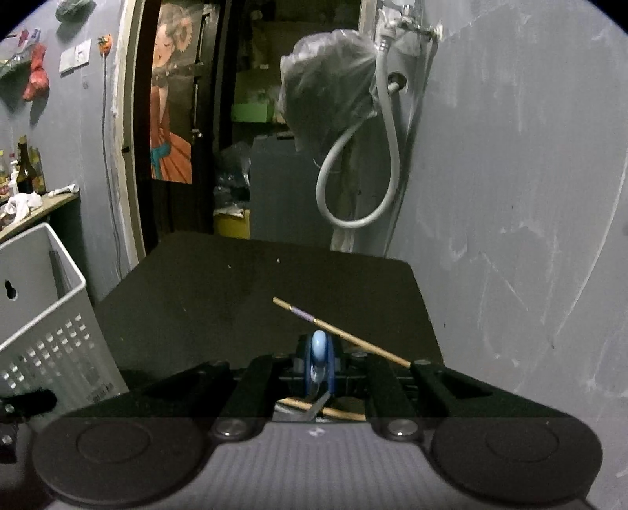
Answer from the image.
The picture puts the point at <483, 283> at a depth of 0.272 m.
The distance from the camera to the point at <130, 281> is 0.398 m.
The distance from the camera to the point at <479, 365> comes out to 0.254 m.
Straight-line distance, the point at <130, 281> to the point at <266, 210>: 0.831 m.
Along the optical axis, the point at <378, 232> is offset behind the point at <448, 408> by 0.708 m.
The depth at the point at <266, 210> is 1.177 m.
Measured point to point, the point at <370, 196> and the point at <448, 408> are 0.723 m apart.
